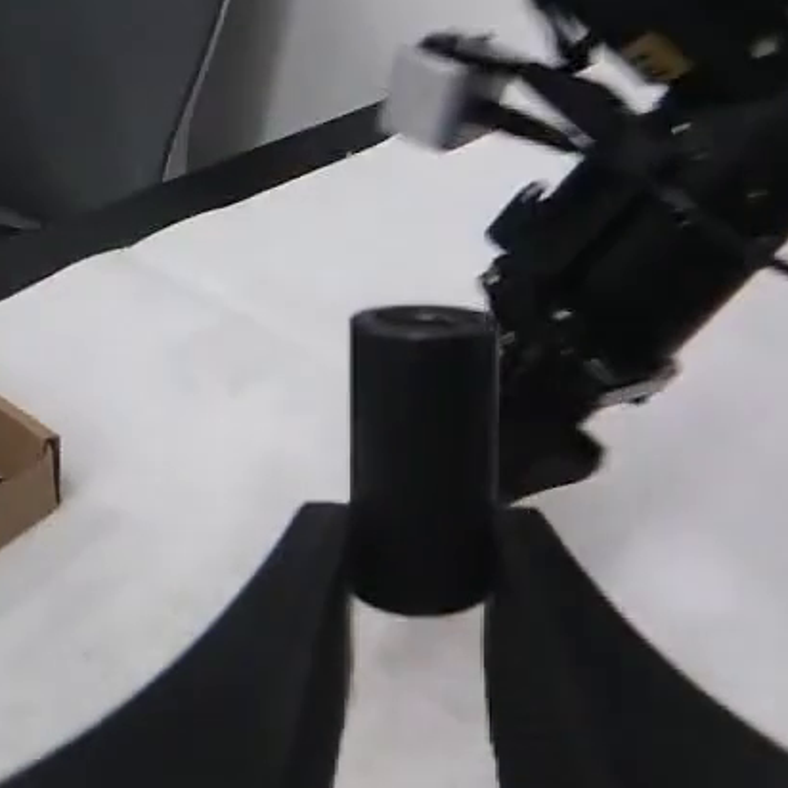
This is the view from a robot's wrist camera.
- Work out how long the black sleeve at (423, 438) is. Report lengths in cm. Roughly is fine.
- 4 cm
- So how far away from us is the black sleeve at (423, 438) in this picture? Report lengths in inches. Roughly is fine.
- 5 in
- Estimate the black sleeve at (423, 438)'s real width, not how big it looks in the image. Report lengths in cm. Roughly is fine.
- 2 cm
